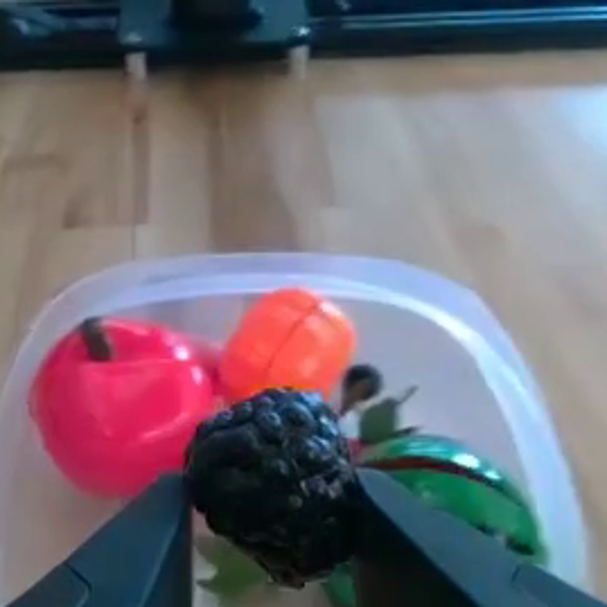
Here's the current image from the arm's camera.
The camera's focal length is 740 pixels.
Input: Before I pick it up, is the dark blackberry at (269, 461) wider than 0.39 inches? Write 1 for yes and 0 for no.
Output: 1
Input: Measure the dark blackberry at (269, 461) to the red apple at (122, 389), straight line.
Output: About 4.7 inches.
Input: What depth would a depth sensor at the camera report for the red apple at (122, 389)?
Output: About 8.5 inches.
